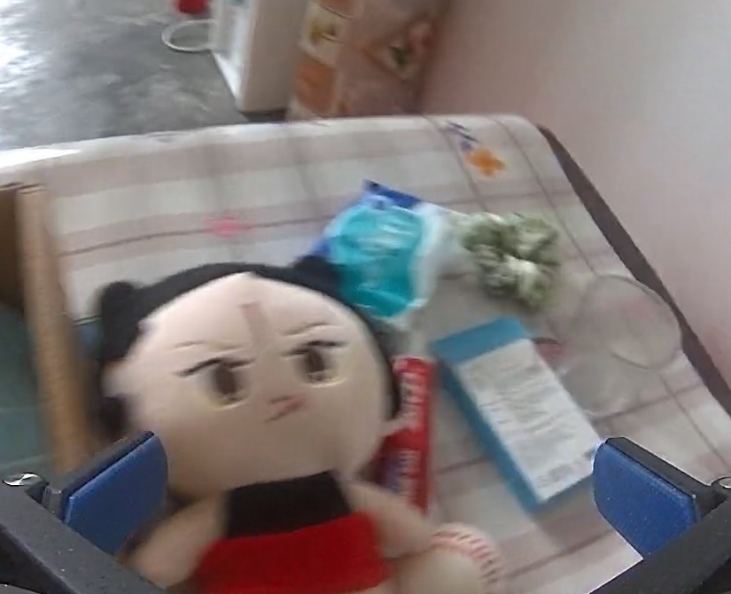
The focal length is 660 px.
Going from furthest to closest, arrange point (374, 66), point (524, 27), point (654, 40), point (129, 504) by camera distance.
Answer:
1. point (374, 66)
2. point (524, 27)
3. point (654, 40)
4. point (129, 504)

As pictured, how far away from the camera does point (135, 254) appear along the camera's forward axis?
1.495 ft

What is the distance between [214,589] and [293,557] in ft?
0.13

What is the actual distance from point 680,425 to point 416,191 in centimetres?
28.5

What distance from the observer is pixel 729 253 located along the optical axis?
625 mm

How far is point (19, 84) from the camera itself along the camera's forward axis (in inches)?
47.47

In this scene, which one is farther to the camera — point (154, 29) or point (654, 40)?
point (154, 29)

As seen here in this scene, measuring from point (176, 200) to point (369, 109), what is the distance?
1.995ft

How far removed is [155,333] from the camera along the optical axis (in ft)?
1.00

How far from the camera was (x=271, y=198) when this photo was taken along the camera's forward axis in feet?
1.69

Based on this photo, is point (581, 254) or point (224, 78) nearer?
point (581, 254)

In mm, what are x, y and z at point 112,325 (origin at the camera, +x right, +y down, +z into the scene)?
(-129, 15, 322)

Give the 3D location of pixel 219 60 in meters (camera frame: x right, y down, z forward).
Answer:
(-0.317, -0.507, 1.351)

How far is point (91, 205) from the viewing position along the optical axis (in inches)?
18.64

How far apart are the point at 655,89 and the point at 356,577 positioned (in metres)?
0.62

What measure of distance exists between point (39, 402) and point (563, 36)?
0.74 metres

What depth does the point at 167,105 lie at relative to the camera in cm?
124.5

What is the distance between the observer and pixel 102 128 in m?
1.17

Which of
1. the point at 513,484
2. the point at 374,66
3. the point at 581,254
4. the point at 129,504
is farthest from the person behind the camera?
the point at 374,66

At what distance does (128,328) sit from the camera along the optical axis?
315mm

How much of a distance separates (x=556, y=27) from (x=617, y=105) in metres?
0.14

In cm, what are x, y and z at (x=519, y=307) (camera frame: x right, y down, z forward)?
(11.7, 0.8, 49.9)

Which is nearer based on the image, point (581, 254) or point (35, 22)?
point (581, 254)
